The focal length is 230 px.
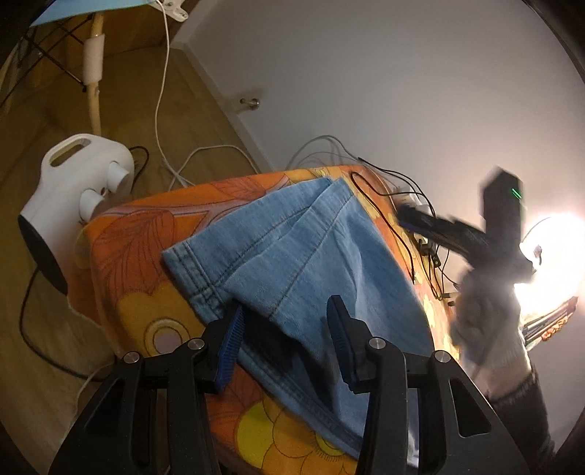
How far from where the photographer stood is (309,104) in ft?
1.94

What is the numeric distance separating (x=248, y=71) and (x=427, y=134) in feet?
2.15

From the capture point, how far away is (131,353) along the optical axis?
2.50 inches

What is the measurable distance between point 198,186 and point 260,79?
0.74 meters

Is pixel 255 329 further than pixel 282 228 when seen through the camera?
No

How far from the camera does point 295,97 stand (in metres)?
0.60

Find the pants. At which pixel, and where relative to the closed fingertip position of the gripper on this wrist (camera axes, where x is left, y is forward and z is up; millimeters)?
(292, 255), offset (-3, 23, 26)

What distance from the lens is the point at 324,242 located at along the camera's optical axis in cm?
18.2

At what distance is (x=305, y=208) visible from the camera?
204mm

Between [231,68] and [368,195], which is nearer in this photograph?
[368,195]

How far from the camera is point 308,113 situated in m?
0.60

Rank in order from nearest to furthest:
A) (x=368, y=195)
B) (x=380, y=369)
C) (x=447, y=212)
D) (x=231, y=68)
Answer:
(x=380, y=369) → (x=368, y=195) → (x=447, y=212) → (x=231, y=68)

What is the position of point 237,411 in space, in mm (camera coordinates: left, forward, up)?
(26, 88, -86)

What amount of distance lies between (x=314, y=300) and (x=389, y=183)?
0.46 meters

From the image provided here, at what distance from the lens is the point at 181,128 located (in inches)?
23.82

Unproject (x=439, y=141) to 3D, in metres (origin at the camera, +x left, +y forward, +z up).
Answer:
(-0.385, 0.436, 0.257)

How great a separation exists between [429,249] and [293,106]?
57.2cm

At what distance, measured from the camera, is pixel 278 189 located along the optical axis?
20.0cm
